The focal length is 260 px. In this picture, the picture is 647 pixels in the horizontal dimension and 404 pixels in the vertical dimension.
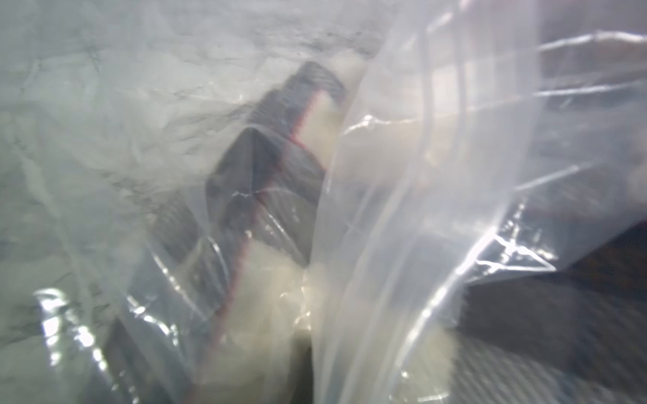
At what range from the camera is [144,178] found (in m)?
0.139

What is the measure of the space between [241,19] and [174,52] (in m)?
0.070

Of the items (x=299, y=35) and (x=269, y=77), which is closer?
(x=269, y=77)

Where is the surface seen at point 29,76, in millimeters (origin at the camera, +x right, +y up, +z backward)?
(-182, 73, -155)

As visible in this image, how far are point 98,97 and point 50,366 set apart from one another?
0.141 metres

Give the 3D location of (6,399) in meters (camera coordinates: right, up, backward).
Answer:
(-0.112, -0.065, -0.084)

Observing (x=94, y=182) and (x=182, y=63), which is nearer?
(x=94, y=182)

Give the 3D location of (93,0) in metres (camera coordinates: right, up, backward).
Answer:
(-0.181, 0.148, -0.201)

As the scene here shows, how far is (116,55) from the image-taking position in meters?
0.178

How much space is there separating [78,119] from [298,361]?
176 millimetres

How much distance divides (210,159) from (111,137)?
5.7cm

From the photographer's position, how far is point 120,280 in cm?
11.4

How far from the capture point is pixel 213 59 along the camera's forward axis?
7.67 inches

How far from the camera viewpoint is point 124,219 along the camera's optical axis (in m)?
0.126

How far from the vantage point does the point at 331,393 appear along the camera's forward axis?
0.070m

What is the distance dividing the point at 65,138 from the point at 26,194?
0.035m

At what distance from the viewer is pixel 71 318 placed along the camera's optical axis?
10.2 centimetres

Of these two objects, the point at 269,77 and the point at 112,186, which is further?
the point at 269,77

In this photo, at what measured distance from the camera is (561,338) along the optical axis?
0.077 metres

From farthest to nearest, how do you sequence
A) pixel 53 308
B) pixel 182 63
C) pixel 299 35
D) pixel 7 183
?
pixel 299 35 → pixel 182 63 → pixel 7 183 → pixel 53 308

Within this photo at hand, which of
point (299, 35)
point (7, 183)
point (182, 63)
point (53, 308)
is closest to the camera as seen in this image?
point (53, 308)

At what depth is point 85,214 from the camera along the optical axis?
122mm
